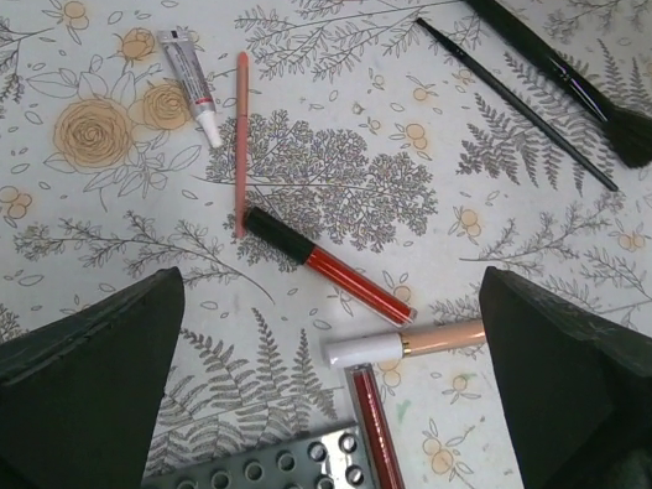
Moving straight along its axis, the tool tip reaches the level of the small tube near x=177, y=45 after 18 cm.
From the fingertips, the distance to the pale pink stick near x=243, y=57 comes to 19 cm.
Relative to the end effector, the small tube near x=177, y=45 falls on the left.
